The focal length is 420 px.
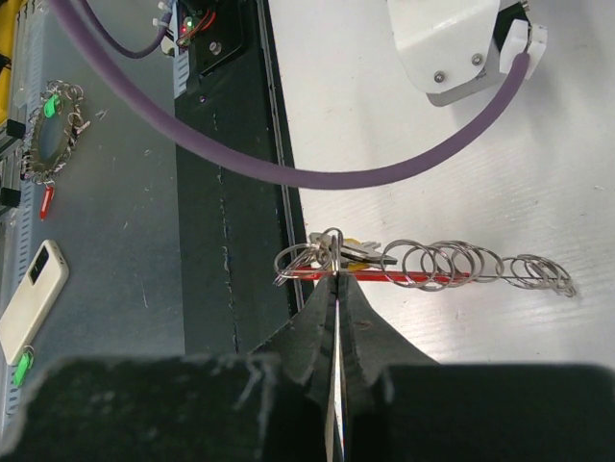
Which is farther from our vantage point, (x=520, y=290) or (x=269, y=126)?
(x=269, y=126)

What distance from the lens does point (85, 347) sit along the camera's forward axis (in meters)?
0.512

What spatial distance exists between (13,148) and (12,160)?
0.064 ft

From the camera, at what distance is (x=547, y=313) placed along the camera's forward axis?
23.3cm

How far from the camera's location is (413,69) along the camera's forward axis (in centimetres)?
20.1

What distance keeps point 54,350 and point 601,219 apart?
610 millimetres

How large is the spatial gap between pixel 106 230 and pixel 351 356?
1.713ft

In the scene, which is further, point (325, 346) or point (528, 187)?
point (528, 187)

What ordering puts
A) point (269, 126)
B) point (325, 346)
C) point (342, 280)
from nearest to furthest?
point (325, 346)
point (342, 280)
point (269, 126)

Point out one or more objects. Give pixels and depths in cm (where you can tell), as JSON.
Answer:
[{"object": "keyring", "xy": [395, 276]}, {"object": "phone", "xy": [30, 298], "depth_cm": 59.0}]

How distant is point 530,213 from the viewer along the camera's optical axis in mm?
248

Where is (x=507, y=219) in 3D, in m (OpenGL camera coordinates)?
(0.129, 0.007, -0.256)

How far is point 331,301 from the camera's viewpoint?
0.114m

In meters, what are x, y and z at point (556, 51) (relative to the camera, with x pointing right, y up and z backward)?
(0.163, 0.117, -0.257)

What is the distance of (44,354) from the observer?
56.3 cm

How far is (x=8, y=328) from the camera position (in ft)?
2.004

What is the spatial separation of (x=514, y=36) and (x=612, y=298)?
0.151 meters

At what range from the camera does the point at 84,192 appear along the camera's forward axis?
584mm
